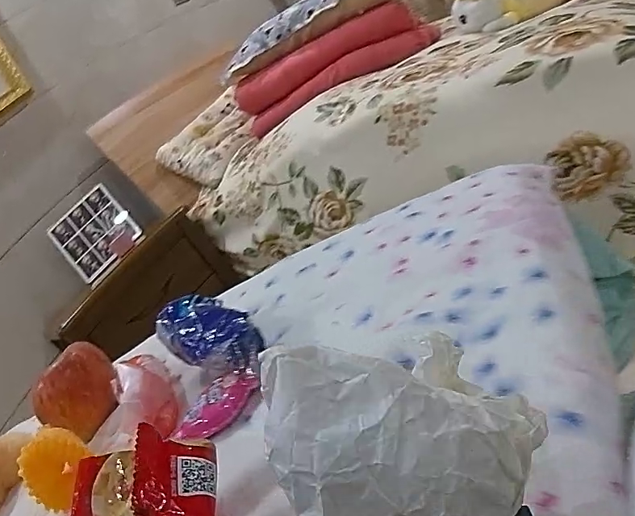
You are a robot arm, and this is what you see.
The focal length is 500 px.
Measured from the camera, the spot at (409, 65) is 109.5cm away.
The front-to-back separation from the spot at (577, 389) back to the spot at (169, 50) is 175.9cm.
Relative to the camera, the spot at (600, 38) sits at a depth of 65.6cm.
